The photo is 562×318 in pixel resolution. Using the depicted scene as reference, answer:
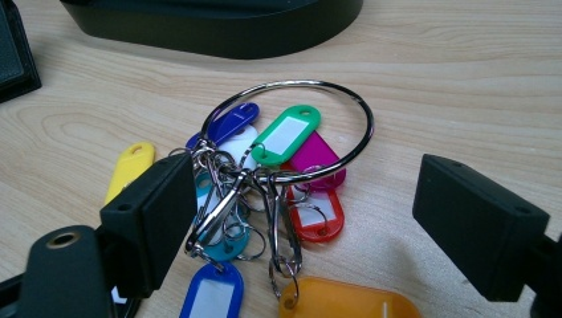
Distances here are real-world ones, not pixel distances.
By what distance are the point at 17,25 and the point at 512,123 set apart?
1.119 ft

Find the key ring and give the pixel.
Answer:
(370, 129)

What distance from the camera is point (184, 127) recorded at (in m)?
0.171

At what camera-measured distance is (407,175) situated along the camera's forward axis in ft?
0.426

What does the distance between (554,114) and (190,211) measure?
0.171 m

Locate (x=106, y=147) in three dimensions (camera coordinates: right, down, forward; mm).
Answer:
(-104, -7, 171)

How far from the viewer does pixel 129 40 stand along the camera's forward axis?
0.243 metres

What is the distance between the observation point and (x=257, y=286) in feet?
0.362

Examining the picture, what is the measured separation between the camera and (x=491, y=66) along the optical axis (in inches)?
6.43

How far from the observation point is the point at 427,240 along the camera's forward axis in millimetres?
111

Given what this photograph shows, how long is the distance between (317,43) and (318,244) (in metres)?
0.142

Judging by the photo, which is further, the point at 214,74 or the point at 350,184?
the point at 214,74

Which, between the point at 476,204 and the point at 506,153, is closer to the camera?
the point at 476,204

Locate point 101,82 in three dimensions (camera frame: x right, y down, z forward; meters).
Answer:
(-0.134, -0.057, 0.215)

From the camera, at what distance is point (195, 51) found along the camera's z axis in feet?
0.710

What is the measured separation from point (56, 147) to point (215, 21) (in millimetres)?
128

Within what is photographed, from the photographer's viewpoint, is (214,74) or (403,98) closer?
(403,98)

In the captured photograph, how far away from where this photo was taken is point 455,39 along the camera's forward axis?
18.3 centimetres
